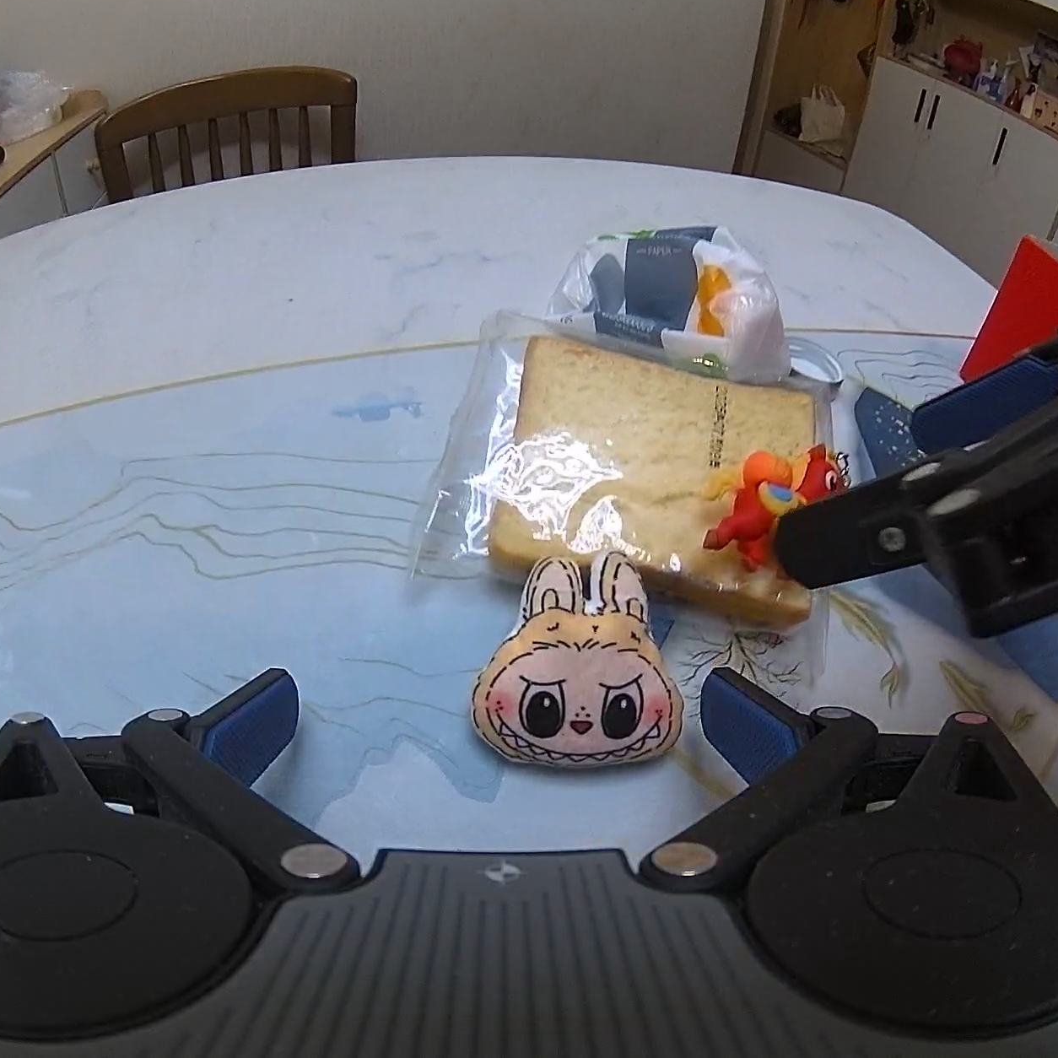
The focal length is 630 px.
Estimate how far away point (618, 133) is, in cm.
109.2
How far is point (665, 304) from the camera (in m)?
0.250
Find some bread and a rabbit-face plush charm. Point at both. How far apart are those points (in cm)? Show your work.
Bread: at (617, 443), depth ~ 18.8 cm
Rabbit-face plush charm: at (580, 690), depth ~ 14.4 cm
Difference in the image plane ~ 6.5 cm
Depth difference = 18.8 - 14.4 = 4.4 cm
Total distance = sqrt(difference in the image plane**2 + depth difference**2) = sqrt(6.5**2 + 4.4**2) = 7.8 cm
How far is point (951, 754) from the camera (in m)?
0.069
